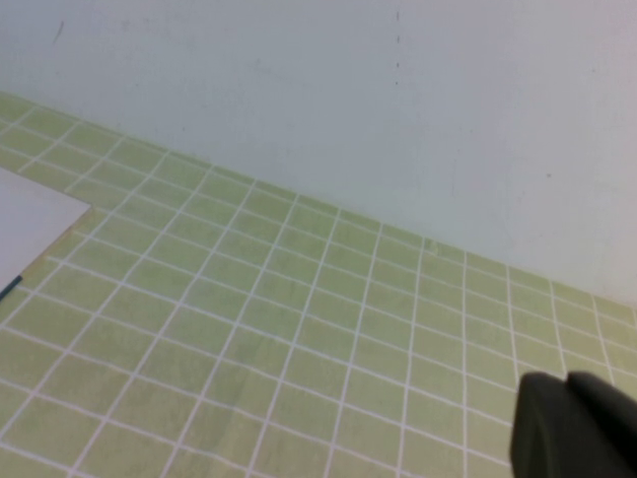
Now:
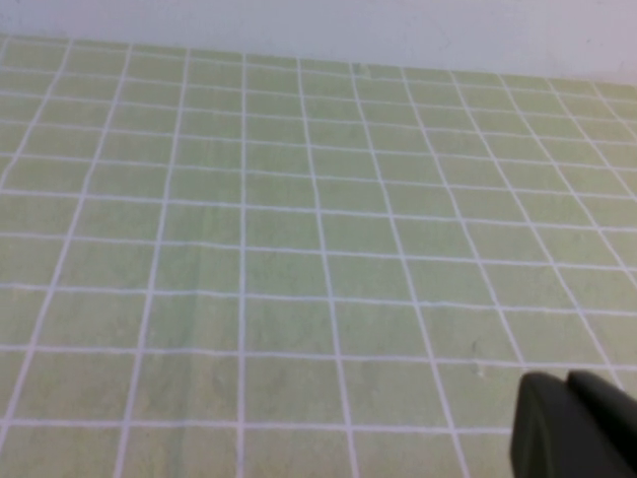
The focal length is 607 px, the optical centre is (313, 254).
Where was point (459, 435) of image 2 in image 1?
out of view
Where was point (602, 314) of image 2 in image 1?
out of view
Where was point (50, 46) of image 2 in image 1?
[195, 167]
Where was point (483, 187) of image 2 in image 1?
[495, 383]
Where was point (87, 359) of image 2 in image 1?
[144, 437]
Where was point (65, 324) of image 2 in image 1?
[138, 404]
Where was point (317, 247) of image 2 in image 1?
[339, 396]
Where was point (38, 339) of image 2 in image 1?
[116, 410]
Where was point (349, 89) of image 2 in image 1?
[414, 262]
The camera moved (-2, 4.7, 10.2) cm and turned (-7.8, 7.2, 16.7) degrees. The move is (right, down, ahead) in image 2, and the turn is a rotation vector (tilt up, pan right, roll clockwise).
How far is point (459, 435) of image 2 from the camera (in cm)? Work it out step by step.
Same point in image 1: out of view, so can't triangulate
Estimated depth ≈ 28.0 cm
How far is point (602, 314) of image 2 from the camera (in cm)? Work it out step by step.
Same point in image 1: out of view, so can't triangulate
Estimated depth ≈ 35.6 cm
